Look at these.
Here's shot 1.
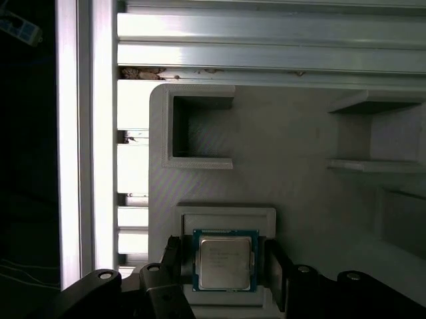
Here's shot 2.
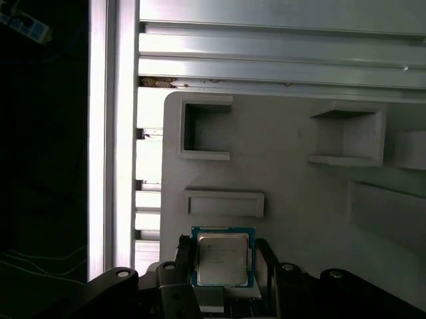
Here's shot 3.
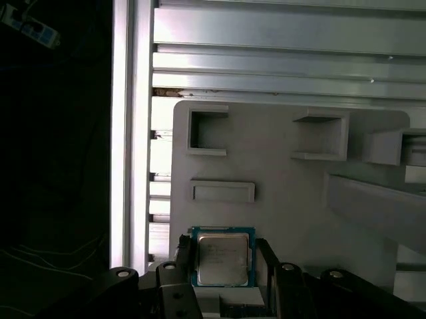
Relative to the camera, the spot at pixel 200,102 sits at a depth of 24.1 centimetres.
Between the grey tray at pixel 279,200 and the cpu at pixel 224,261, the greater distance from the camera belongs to the grey tray.
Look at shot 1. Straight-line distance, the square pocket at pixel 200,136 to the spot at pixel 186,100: 3.1 centimetres.
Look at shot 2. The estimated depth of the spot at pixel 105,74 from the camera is 19.8 centimetres.
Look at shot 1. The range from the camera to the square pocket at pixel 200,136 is 16.0 centimetres.
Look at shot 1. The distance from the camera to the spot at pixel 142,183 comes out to 16.8 centimetres.
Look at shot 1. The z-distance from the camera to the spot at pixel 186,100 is 13.4 centimetres.
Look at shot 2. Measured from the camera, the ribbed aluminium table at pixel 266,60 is 20.0 centimetres away.
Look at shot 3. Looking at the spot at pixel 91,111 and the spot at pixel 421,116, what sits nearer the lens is the spot at pixel 421,116.
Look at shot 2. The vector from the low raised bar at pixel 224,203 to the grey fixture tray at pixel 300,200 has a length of 5.8 centimetres.
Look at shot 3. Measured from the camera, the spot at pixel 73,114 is 106.9 centimetres away.
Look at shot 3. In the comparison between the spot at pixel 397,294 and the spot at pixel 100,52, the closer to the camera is the spot at pixel 397,294.
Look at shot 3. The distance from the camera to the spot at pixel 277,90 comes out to 24.5 centimetres.
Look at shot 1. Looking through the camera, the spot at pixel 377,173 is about 16.1 centimetres away.
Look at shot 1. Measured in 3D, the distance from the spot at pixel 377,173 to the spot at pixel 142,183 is 14.7 centimetres.
